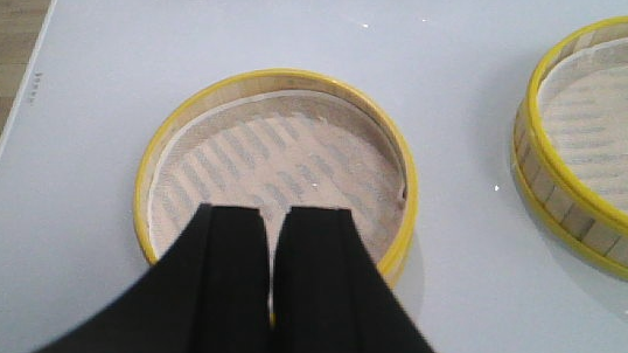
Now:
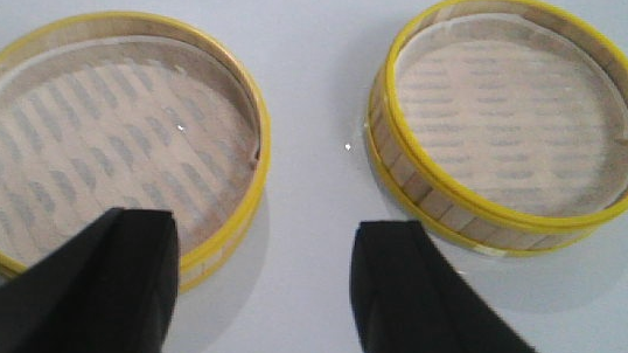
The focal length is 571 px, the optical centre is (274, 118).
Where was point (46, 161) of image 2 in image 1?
hidden
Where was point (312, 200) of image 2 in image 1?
[463, 238]
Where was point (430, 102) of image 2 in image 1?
[580, 132]
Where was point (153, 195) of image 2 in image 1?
hidden
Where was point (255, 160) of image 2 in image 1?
[402, 200]
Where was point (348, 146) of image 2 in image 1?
[496, 183]
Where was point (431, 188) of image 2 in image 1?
[593, 221]
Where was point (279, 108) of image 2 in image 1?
[420, 148]
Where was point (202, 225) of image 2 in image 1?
hidden
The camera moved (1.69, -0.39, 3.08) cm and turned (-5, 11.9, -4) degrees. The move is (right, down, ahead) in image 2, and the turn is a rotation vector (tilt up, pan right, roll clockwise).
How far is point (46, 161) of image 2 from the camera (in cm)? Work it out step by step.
In image 1: hidden, so can't triangulate
Depth ≈ 42.2 cm
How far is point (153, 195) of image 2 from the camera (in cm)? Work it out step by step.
In image 1: hidden, so can't triangulate
Depth ≈ 41.6 cm
